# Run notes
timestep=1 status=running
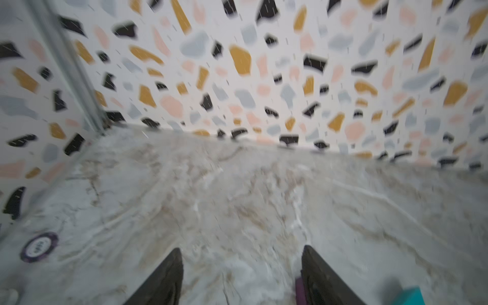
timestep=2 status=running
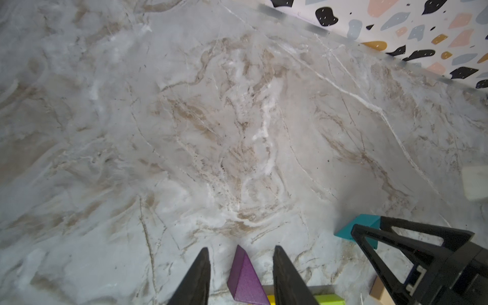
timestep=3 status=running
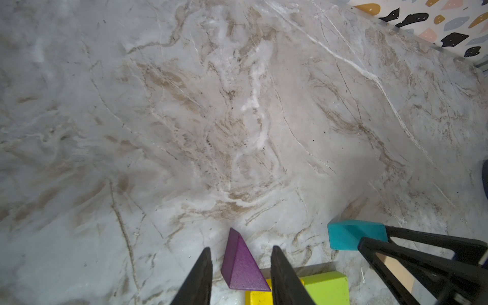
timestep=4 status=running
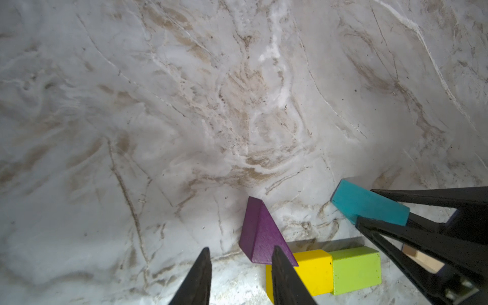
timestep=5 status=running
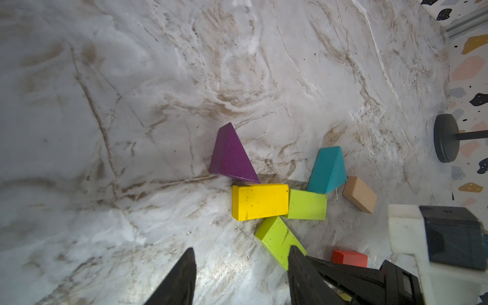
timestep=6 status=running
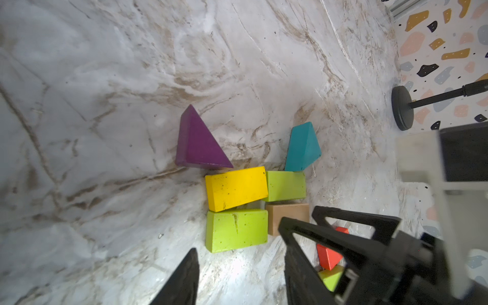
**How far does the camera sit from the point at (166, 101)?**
I'd say 145 mm.

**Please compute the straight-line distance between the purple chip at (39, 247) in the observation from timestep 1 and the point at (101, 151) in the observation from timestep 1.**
Straight line: 200 mm.

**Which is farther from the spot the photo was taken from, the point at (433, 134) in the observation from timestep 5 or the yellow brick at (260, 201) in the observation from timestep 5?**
The point at (433, 134) in the observation from timestep 5, I'd say.

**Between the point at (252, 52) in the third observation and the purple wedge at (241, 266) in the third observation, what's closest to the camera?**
It's the purple wedge at (241, 266) in the third observation.

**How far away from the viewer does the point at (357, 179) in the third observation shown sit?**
That's 243 mm.

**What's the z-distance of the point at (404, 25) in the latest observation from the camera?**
554 mm.

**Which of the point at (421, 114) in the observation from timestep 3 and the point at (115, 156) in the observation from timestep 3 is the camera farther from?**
I think the point at (421, 114) in the observation from timestep 3.

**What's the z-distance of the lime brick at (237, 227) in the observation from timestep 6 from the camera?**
The depth is 154 mm.

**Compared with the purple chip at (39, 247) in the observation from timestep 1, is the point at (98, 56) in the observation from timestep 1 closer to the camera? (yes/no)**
No.

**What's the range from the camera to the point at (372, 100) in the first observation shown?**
Looks like 410 mm.

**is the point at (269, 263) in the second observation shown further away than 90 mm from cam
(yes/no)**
Yes.

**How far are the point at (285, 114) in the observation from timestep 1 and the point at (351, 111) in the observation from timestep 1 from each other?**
Somewhere around 164 mm.

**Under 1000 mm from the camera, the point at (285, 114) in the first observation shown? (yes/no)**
Yes.

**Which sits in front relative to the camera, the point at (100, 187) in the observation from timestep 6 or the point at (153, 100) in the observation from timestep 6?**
The point at (100, 187) in the observation from timestep 6 is closer.

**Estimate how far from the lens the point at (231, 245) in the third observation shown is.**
Roughly 161 mm from the viewpoint.

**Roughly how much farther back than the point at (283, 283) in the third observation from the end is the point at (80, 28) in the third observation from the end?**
About 56 mm further away.

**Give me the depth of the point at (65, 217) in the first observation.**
293 mm.

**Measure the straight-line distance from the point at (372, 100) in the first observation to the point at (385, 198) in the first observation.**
Somewhere around 224 mm.

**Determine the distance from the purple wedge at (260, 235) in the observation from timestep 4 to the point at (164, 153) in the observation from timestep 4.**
Straight line: 94 mm.

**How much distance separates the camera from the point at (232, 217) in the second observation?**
It's 202 mm away.

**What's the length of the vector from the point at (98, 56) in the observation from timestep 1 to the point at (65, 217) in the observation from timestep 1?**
Roughly 311 mm in a straight line.

